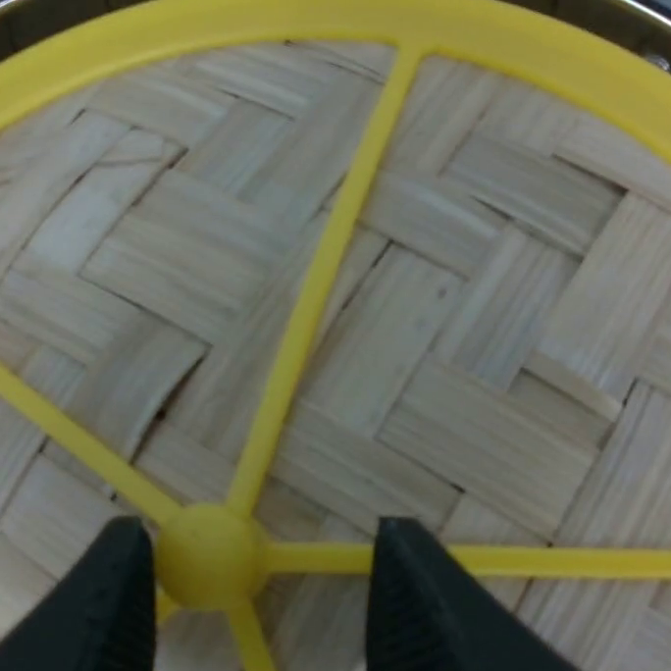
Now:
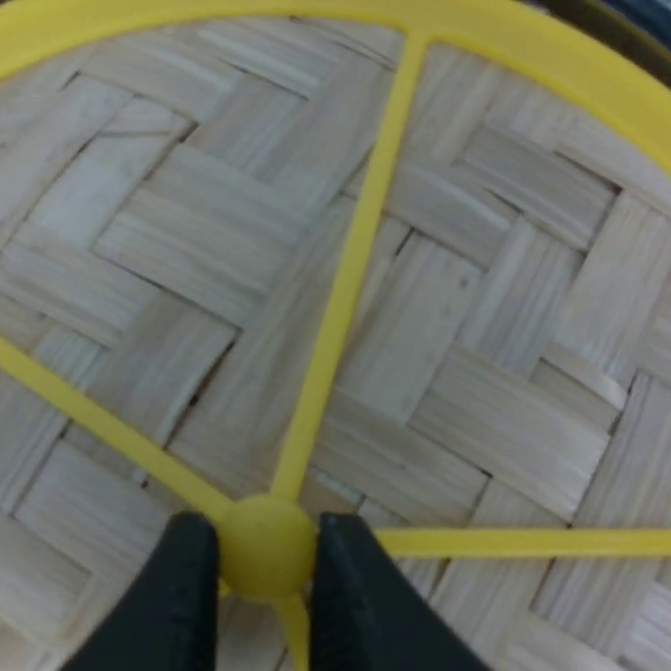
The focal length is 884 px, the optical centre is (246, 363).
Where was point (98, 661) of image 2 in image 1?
on the gripper
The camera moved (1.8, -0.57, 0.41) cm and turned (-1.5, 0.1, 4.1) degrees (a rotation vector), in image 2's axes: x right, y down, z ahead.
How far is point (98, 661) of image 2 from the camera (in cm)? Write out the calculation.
In image 1: it moves with the camera, so can't triangulate
Depth by eye ≈ 8.0 cm
